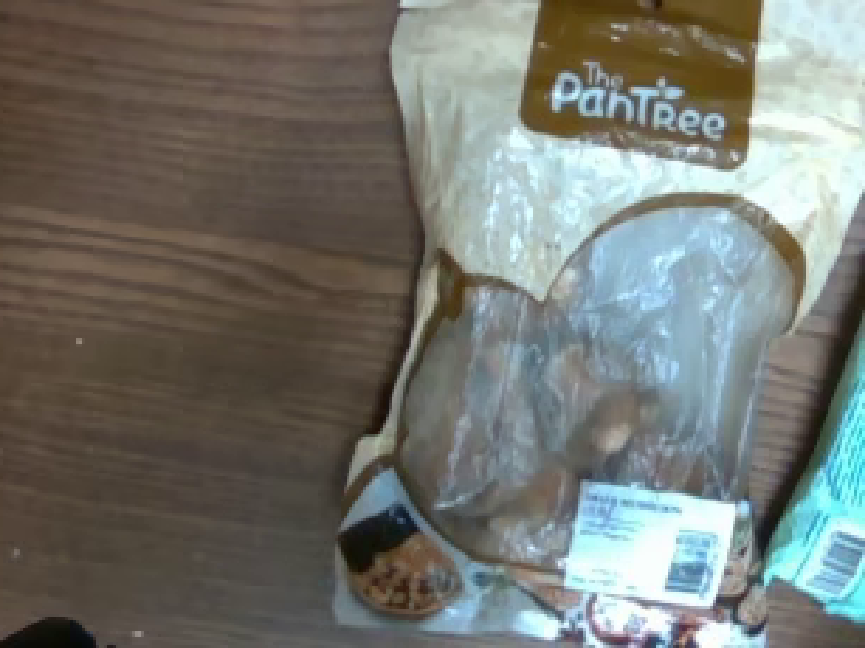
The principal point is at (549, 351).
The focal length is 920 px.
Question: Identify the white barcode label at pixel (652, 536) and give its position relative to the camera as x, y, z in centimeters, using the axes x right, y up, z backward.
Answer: [3.3, -5.7, -28.4]

